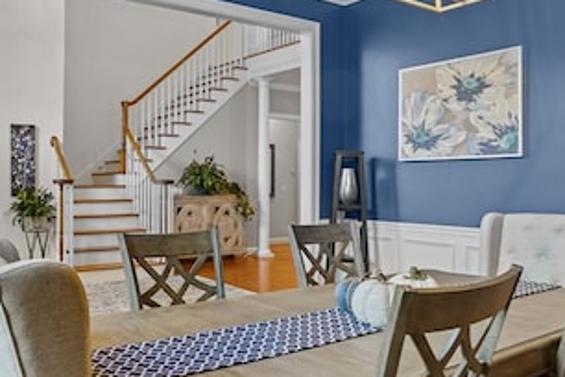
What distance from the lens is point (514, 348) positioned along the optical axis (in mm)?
1826

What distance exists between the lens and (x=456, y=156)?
446 centimetres

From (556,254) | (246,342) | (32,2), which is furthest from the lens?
(32,2)

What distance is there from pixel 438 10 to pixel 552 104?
1.80 meters

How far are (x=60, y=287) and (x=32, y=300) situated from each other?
0.06 meters

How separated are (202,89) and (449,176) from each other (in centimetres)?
540

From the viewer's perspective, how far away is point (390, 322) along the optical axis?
1215mm

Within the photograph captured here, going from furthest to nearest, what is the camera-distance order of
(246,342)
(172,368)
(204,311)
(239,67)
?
(239,67), (204,311), (246,342), (172,368)

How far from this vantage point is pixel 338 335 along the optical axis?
6.30 ft

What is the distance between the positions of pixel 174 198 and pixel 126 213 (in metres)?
0.71

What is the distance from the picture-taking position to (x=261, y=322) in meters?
2.07

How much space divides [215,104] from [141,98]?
1.16 meters

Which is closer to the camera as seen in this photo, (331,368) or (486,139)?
(331,368)

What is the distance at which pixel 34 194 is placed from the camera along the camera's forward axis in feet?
24.1

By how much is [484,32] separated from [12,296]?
157 inches

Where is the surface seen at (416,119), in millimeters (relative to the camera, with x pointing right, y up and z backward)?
(1008, 541, -4706)

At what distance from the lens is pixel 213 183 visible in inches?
331

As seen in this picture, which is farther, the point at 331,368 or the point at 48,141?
the point at 48,141

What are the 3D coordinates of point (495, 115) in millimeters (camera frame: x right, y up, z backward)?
(1427, 505, -4234)

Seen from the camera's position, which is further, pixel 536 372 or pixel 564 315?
pixel 564 315

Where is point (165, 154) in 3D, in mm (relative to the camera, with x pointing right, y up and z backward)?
(-1815, 525, -8786)

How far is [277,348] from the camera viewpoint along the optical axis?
175cm

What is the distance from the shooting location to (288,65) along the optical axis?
8.01 m
